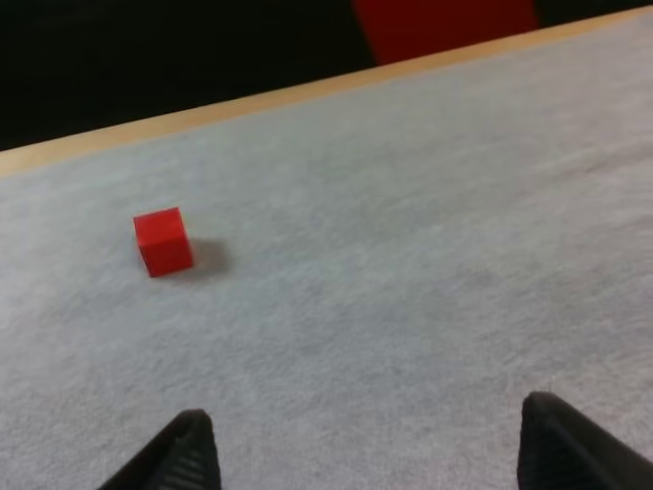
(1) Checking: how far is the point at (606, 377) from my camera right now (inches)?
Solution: 17.0 inches
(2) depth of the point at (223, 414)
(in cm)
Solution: 42.9 centimetres
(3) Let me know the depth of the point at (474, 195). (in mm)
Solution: 561 millimetres
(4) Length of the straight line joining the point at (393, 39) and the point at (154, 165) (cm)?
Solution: 56.1 centimetres
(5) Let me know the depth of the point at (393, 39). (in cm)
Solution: 103.1 centimetres
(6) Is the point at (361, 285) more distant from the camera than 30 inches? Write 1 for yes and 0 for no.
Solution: 0
